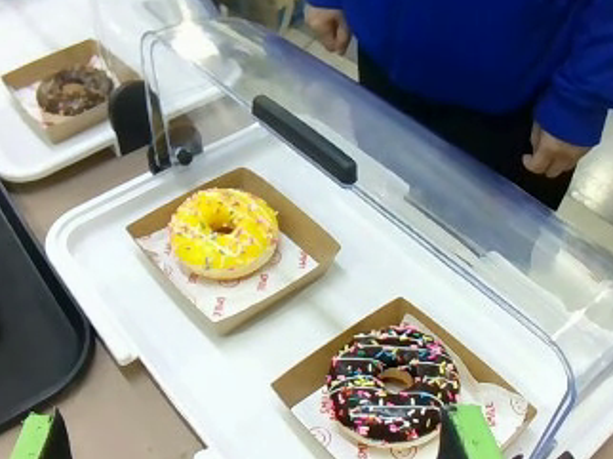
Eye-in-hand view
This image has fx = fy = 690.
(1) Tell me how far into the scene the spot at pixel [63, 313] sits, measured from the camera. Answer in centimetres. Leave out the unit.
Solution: 56.4
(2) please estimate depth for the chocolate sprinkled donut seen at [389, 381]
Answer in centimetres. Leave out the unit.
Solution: 46.8
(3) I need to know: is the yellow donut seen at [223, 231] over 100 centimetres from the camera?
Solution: no
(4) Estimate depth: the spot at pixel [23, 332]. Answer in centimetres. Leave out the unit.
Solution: 55.0
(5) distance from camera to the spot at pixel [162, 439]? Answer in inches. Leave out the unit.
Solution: 19.0
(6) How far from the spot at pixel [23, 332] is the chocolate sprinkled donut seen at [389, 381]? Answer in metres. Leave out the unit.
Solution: 0.309
